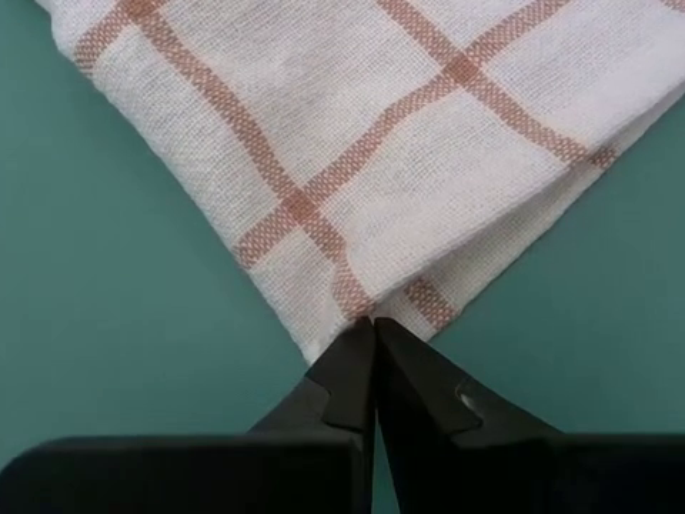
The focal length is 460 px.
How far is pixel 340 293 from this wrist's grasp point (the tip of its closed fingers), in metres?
0.01

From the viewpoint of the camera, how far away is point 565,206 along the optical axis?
4.88 inches

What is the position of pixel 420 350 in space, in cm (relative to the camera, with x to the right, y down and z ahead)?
(1.4, 1.7, 8.6)

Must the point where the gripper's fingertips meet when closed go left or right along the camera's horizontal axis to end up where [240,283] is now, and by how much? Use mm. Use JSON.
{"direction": "left", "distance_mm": 35}

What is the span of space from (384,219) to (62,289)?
91mm

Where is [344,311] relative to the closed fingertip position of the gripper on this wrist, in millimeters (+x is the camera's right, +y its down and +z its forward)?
(-6, -7, 2)

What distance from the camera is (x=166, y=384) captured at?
120 millimetres

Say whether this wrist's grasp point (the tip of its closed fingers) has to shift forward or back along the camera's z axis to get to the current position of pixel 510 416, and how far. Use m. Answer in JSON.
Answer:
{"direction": "back", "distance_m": 0.047}

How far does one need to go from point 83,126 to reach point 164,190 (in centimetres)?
3.3

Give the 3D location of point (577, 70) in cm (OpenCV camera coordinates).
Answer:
(6.1, -4.9, 12.3)

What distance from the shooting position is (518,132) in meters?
0.12

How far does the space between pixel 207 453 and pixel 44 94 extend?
0.14 m

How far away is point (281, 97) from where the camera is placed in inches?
4.66

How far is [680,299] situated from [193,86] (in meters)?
0.13

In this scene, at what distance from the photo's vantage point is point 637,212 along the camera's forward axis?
4.90 inches

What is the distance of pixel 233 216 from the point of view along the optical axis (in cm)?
11.6

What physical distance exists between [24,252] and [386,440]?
11.2 cm

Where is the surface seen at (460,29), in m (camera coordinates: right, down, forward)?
(0.031, -0.061, 0.125)

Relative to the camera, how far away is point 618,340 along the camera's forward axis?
119mm

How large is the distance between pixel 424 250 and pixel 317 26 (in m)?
0.07

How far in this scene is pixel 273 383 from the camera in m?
0.12

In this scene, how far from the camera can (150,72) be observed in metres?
0.11
